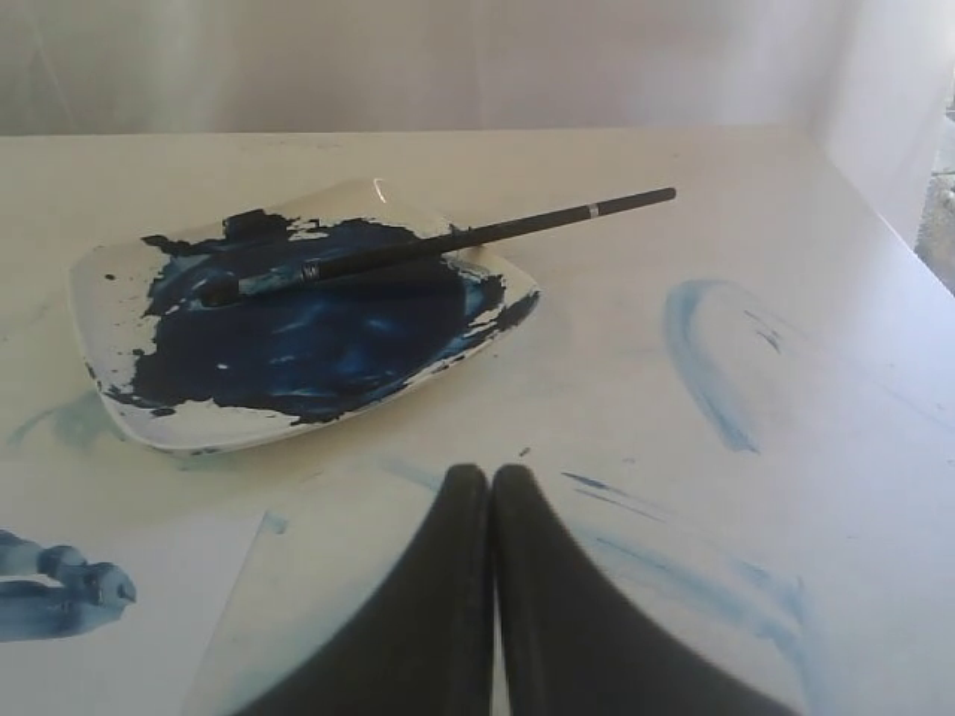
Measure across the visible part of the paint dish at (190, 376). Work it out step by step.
Physical size ≈ 24.3 cm
Opposite edges: (89, 369), (503, 260)
Apparent size = √((503 - 89)² + (369 - 260)²) = 428 px
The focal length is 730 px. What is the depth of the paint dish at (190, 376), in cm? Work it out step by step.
Distance from the camera = focal length × physical size / apparent size = 730 × 24.3 / 428 = 41.4 cm
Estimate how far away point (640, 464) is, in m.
0.34
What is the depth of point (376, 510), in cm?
32.5
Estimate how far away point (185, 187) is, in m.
0.62
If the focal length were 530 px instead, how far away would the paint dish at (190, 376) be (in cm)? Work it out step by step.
Distance from the camera = focal length × physical size / apparent size = 530 × 24.3 / 428 = 30.1 cm
